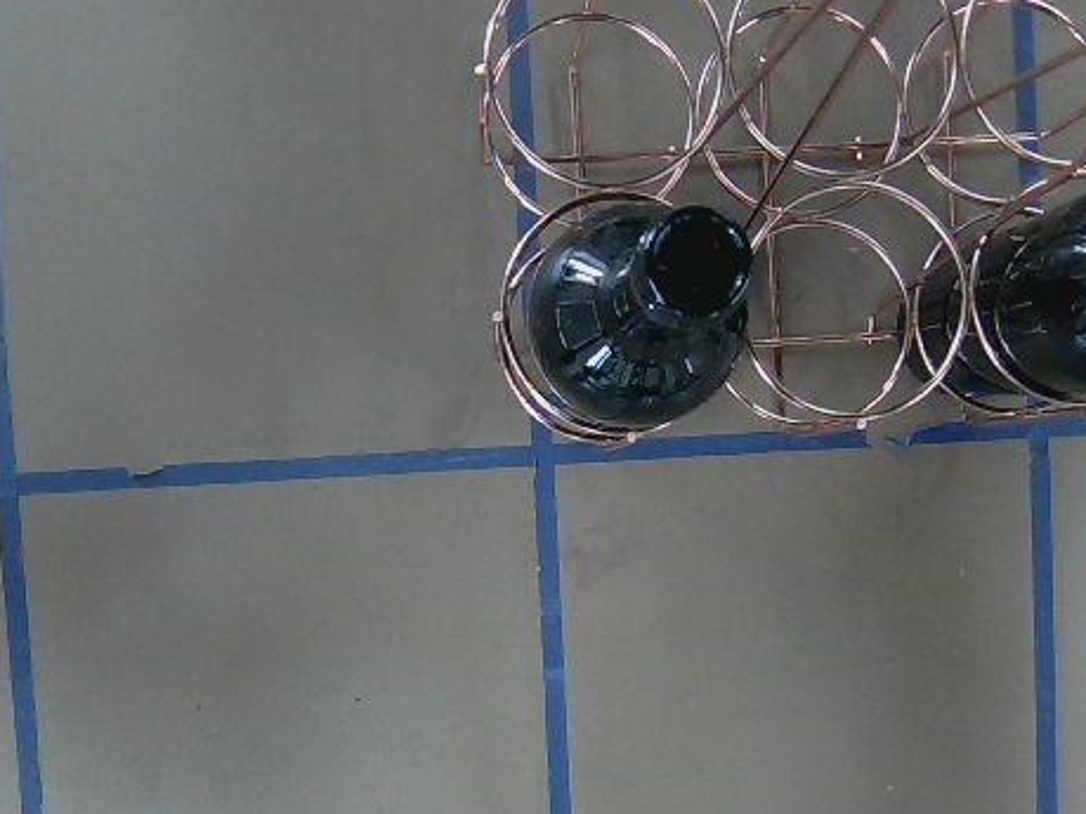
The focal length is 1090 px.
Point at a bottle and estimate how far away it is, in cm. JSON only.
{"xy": [624, 359], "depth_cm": 32.9}
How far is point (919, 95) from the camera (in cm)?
51.2
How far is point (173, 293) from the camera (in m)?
0.497
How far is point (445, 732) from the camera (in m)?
0.518
